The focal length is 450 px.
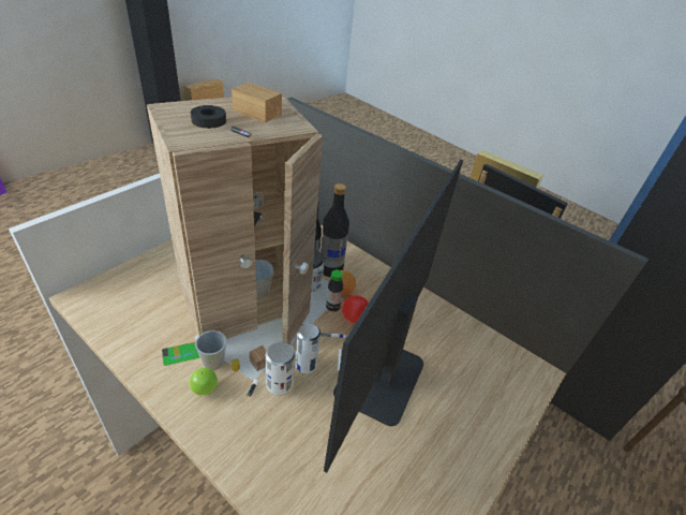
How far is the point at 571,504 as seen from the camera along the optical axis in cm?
182.0

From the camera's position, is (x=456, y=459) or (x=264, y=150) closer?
(x=456, y=459)

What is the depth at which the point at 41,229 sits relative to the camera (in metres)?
1.112

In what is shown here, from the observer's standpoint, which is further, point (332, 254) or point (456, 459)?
point (332, 254)

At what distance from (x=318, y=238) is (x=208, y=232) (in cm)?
45.2

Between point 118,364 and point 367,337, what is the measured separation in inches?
27.47

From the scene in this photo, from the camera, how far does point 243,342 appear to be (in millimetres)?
1164

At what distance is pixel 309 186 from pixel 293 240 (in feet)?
0.390

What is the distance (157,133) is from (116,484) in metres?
1.456

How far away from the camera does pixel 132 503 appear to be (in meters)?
1.665

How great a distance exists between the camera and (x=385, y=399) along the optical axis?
106.7cm

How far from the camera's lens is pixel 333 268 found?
1.361 meters

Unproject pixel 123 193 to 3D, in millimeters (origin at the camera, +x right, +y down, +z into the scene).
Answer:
(-603, -175, 1240)

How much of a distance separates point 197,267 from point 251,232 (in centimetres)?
13.8

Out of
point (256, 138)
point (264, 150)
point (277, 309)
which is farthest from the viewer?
point (277, 309)

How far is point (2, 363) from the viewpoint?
2.050 meters

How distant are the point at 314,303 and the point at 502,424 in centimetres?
57.5

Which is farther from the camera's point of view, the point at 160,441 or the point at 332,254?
the point at 160,441

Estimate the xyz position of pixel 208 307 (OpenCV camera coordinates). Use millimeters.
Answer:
(-317, 118, 1063)

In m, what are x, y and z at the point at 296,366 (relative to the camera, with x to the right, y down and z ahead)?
(-0.115, 0.269, 1.115)

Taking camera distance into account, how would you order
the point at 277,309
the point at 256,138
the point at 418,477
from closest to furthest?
1. the point at 256,138
2. the point at 418,477
3. the point at 277,309

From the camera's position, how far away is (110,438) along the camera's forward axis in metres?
1.698

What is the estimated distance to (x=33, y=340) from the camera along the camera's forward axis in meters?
2.157
